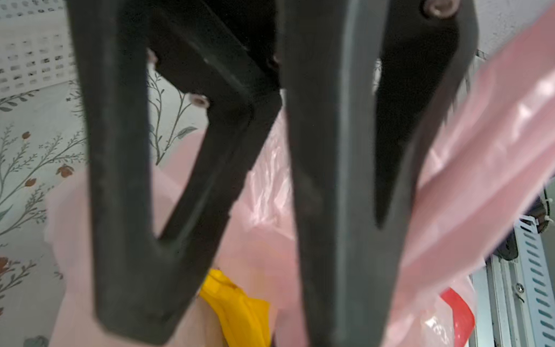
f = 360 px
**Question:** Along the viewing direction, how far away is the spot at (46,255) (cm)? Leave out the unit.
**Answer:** 28.9

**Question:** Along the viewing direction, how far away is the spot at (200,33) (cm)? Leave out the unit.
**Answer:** 8.3

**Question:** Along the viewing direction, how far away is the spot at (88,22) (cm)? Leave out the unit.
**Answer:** 6.5

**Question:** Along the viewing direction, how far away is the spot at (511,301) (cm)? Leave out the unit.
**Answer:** 37.7

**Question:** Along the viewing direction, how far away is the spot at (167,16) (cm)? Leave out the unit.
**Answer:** 7.6

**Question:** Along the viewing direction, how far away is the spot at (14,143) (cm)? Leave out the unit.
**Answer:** 32.1

